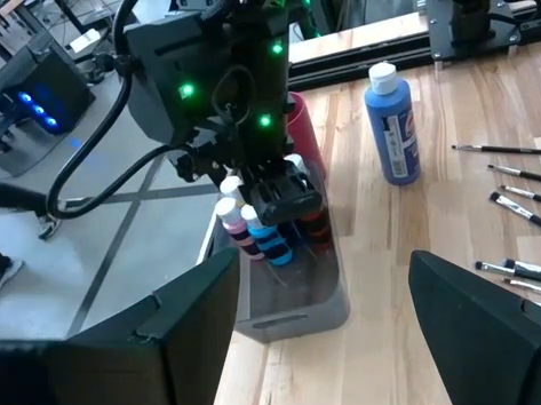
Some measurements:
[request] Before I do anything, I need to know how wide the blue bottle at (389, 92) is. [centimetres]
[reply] It's about 5 centimetres across.
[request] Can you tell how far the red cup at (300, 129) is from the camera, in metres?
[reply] Estimated at 0.46 metres.
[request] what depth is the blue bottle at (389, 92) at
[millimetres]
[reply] About 394 millimetres from the camera.
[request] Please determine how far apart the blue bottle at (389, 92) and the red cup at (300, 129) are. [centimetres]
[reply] It's about 12 centimetres.
